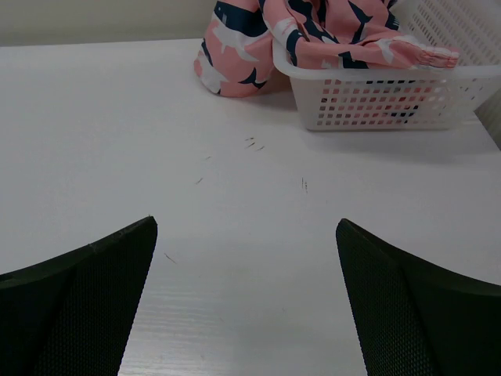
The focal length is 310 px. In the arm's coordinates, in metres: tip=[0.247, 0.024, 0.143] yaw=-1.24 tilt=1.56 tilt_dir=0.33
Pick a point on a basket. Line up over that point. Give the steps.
Basket: at (383, 99)
Spot straight below the gripper: (263, 313)
Gap right in the picture ≈ 0.133 m
Gap up in the picture ≈ 0.199 m
Picture right, in the arm's axes = (cos(yaw), sin(yaw)) = (cos(-1.24), sin(-1.24)) = (0.325, -0.946)
Picture up, in the arm's axes = (-sin(yaw), cos(yaw)) = (0.946, 0.325)
Move = gap right × picture right + gap up × picture up = 0.133 × (0.325, -0.946) + 0.199 × (0.946, 0.325) = (0.231, -0.061) m
Goal = tip + move = (0.247, 0.024) + (0.231, -0.061) = (0.478, -0.037) m
Length of the move = √(0.231² + (-0.061)²) = 0.239 m
Lined up to begin with (within 0.02 m)? 0.239 ≥ 0.02, so no
